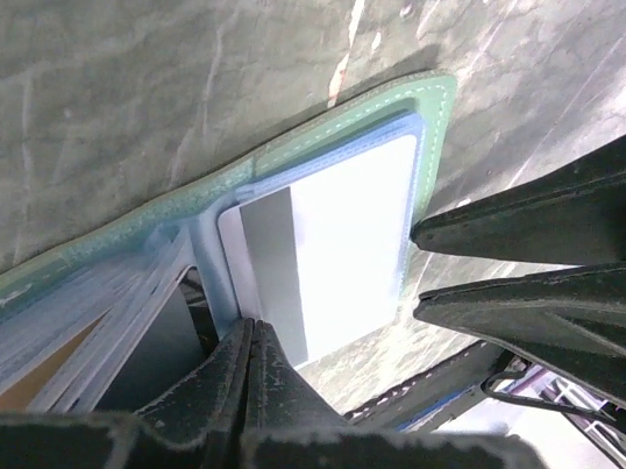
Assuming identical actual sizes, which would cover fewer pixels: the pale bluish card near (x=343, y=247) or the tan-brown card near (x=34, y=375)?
the pale bluish card

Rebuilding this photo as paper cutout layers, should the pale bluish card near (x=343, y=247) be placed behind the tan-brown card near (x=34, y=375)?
yes

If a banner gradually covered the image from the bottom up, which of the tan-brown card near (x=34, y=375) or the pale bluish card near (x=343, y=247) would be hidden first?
the tan-brown card

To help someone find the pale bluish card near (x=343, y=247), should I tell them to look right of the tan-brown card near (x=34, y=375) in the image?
yes

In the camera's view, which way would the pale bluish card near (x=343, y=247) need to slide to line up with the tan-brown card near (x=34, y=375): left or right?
left

